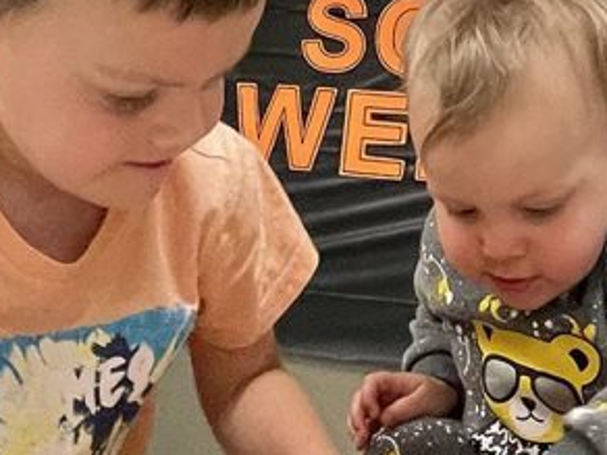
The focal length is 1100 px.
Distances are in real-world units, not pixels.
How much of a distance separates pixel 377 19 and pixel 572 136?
745 mm

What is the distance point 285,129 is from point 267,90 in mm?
59

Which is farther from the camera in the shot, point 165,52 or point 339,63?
point 339,63

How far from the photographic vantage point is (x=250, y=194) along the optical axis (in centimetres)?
72

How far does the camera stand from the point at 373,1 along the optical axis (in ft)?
4.49

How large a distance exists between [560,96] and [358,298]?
0.73 m

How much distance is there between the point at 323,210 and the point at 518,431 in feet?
2.14

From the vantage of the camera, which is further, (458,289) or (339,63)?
(339,63)

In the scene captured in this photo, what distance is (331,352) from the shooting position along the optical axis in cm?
135

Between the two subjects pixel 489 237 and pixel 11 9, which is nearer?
pixel 11 9

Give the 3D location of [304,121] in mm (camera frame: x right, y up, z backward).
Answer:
(2, 133, -1398)

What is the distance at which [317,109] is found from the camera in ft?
4.57

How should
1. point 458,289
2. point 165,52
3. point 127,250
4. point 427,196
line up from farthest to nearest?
point 427,196
point 458,289
point 127,250
point 165,52

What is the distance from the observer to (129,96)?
0.52m

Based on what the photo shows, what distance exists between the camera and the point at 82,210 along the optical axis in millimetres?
647

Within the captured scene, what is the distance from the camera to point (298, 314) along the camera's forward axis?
4.51 ft

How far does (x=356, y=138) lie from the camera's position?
136 cm

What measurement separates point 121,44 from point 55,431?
0.26m

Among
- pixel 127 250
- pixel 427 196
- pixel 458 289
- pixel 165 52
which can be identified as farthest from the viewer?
pixel 427 196

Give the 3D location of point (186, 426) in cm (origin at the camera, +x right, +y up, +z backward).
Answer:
(-15, -25, -139)

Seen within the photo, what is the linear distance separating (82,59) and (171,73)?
4 centimetres

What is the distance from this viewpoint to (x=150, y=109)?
20.7 inches

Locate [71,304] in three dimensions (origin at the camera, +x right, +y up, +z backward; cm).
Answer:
(-13, -4, -63)
